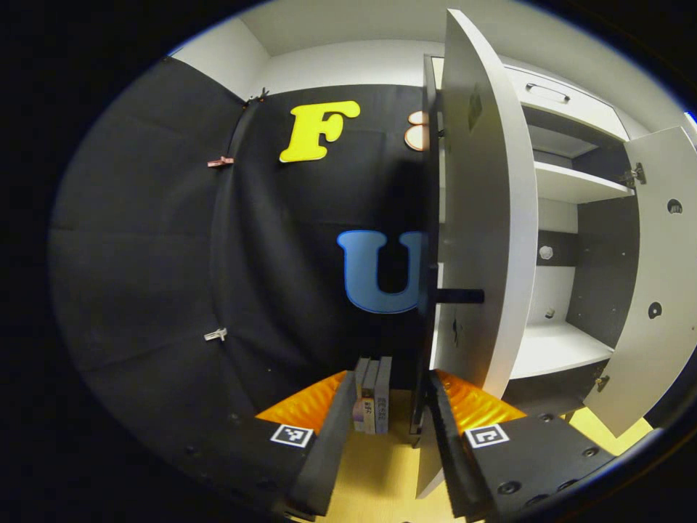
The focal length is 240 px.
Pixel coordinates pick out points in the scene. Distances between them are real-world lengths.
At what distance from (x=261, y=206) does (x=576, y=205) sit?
1088 millimetres

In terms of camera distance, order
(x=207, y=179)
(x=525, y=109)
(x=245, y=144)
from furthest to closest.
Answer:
(x=245, y=144) > (x=207, y=179) > (x=525, y=109)

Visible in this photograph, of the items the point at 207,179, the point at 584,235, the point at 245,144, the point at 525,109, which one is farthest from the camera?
the point at 245,144

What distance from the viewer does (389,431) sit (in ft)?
1.754

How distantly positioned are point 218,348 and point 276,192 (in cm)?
70.6

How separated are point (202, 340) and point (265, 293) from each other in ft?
1.094

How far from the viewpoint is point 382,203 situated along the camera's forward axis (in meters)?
0.744

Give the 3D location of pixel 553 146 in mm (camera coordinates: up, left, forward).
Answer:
(403, -576, 398)

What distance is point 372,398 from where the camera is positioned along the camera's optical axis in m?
0.504

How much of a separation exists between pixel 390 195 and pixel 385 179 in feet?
0.226

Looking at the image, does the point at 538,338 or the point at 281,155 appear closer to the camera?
the point at 538,338

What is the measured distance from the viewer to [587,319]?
391mm

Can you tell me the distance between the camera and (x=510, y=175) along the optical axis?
77 millimetres

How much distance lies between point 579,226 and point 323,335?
1.017 metres

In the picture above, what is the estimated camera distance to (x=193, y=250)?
0.676 m

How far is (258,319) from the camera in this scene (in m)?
0.852

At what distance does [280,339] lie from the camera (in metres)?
0.867

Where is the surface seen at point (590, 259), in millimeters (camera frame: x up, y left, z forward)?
(11, -700, 401)

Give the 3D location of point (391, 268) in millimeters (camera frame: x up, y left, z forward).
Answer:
(-26, -145, 770)

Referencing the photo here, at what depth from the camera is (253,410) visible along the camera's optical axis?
2.798 feet

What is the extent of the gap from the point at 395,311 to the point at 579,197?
737 mm

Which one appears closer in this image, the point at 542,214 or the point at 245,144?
the point at 542,214

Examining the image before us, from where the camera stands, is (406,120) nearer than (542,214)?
No
